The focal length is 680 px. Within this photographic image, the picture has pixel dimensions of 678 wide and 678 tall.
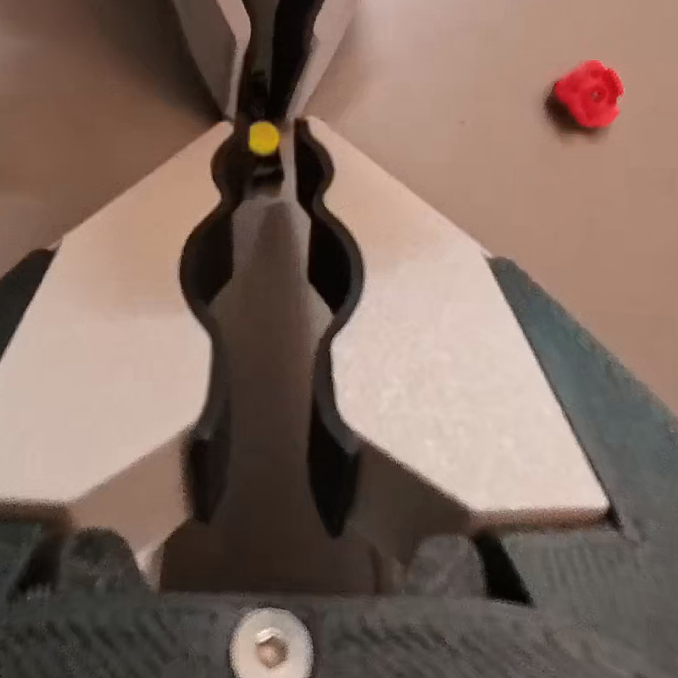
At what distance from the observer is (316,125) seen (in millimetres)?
122

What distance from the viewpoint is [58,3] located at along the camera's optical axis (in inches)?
6.01

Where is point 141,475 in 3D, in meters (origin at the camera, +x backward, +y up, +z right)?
(-0.070, -0.012, -0.020)

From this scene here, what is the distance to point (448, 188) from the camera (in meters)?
0.170

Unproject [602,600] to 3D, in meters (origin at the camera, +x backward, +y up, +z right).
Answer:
(-0.066, -0.020, 0.021)

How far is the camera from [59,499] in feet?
0.219

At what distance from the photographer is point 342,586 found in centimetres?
15.8

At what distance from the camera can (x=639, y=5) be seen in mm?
185

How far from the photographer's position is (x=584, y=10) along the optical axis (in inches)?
7.15

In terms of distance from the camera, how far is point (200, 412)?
0.245ft

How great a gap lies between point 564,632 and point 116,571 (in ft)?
0.117

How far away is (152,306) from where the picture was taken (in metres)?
0.085

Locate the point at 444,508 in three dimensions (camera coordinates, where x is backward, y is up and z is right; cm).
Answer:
(-7.1, -1.5, 0.9)
